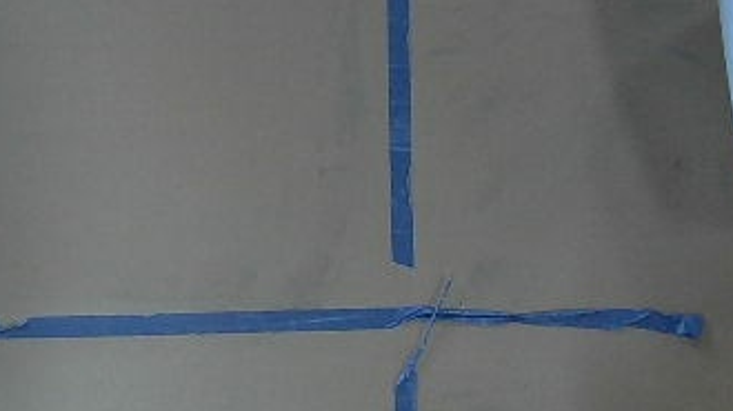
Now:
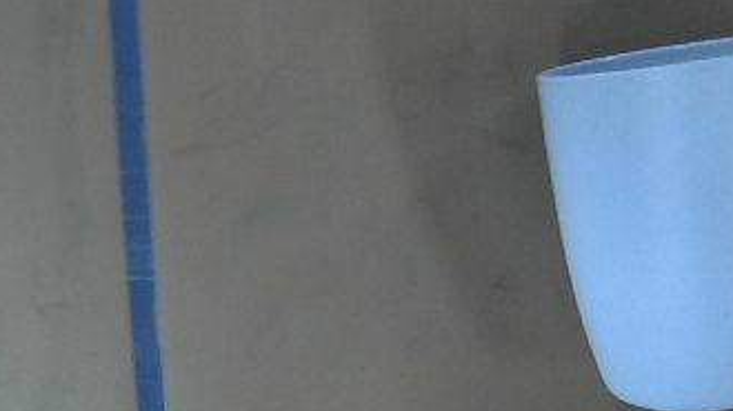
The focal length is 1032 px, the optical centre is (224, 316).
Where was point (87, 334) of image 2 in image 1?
[356, 191]
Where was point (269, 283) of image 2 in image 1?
[499, 156]
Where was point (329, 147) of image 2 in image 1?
[550, 53]
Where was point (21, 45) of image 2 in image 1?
out of view
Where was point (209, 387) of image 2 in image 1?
[449, 237]
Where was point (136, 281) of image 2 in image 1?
[396, 151]
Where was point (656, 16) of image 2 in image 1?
out of view
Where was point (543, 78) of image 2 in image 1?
out of view
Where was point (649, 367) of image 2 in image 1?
out of view
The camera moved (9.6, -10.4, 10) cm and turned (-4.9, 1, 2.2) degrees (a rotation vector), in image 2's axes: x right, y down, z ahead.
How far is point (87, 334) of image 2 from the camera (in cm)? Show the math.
Match in image 1: (356, 191)
Lens distortion: small
Corrected for the turn = (356, 191) rotated by (4.9, -1, -2.2) degrees = (333, 96)
Shift in x = 333 - 87 = 246 px
Pixels from centre = 333 - 224 = 109 px
Depth = (focal length * move right - pixels from centre * move ahead) / shift = (1032 * 9.6 - 109 * 10) / 246 = (9907.2 - 1090) / 246 = 8817.2 / 246 = 35.8 cm
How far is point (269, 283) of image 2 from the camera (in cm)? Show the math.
Match in image 1: (499, 156)
Lens distortion: small
Corrected for the turn = (499, 156) rotated by (4.9, -1, -2.2) degrees = (476, 55)
Shift in y = 55 - 283 = -228 px
Pixels from centre = 55 - 316 = -261 px
Depth = (focal length * move down - pixels from centre * move ahead) / shift = (1032 * (-10.4) - (-261) * 10) / (-228) = (-10732.8 - (-2610)) / (-228) = -8122.8 / (-228) = 35.6 cm
